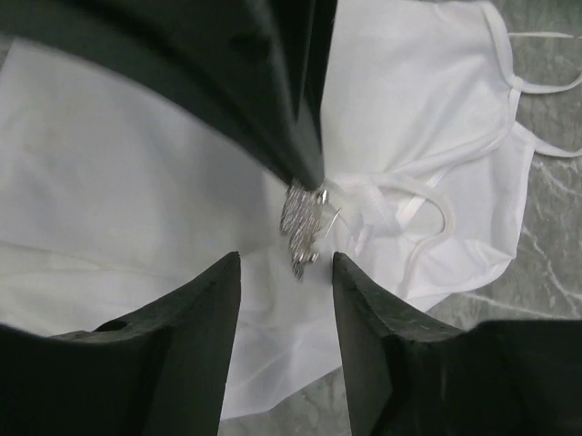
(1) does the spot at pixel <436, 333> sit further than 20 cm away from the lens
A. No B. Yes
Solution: A
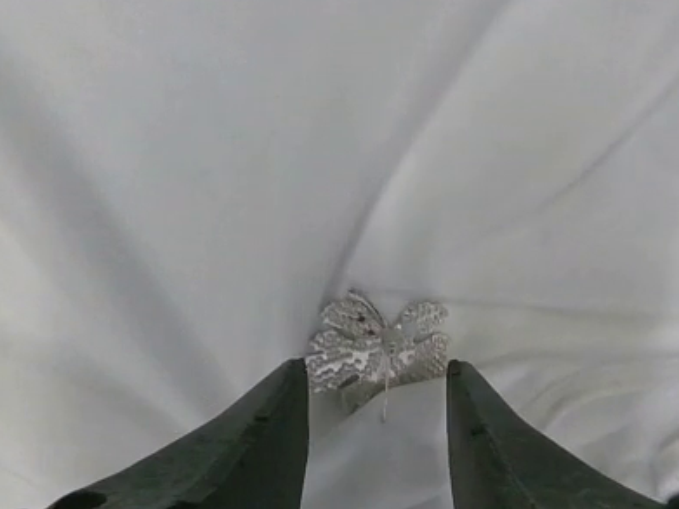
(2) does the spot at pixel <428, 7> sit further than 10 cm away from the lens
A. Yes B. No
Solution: A
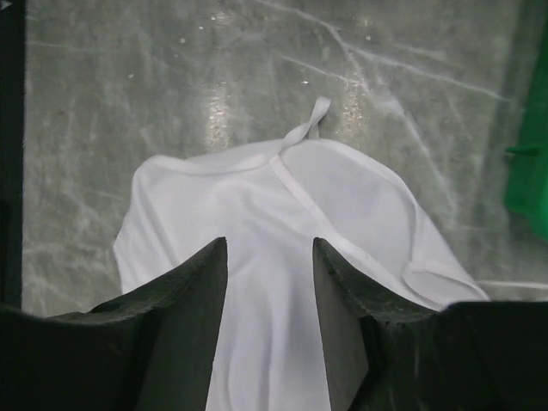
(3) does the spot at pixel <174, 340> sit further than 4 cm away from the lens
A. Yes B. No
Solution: A
